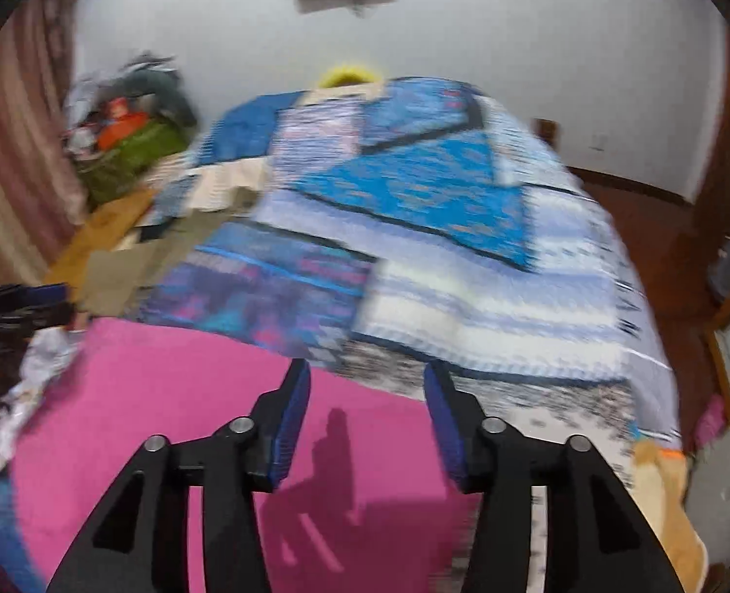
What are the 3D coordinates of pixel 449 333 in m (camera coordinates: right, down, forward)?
(0.068, 0.030, 0.238)

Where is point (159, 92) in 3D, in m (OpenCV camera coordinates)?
(-1.058, -1.047, 1.006)

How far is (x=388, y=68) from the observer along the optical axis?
41.37 inches

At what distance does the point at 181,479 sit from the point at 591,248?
37.1 centimetres

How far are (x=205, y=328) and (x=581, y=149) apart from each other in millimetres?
1746

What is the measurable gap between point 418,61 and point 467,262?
48.65 inches

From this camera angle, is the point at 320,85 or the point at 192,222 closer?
the point at 192,222

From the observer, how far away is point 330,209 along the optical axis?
0.281 metres

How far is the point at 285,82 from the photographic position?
1.140m

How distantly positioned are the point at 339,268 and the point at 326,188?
9.7cm

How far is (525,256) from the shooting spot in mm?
279

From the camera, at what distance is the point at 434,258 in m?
0.263

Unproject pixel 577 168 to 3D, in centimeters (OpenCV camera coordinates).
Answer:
(114.6, -69.0, 122.0)

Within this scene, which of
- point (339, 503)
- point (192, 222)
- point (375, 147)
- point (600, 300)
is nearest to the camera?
point (339, 503)

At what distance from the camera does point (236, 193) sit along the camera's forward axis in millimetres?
380

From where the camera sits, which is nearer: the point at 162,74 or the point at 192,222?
the point at 192,222

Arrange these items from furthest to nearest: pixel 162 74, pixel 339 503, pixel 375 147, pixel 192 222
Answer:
pixel 162 74 > pixel 375 147 > pixel 192 222 > pixel 339 503

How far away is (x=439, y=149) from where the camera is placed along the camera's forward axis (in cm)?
41.3

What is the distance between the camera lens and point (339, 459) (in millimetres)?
156

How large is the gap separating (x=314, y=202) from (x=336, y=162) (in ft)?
0.883

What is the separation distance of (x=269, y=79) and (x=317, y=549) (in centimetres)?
161.6

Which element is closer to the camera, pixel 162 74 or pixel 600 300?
pixel 600 300

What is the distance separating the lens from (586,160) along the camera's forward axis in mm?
1170
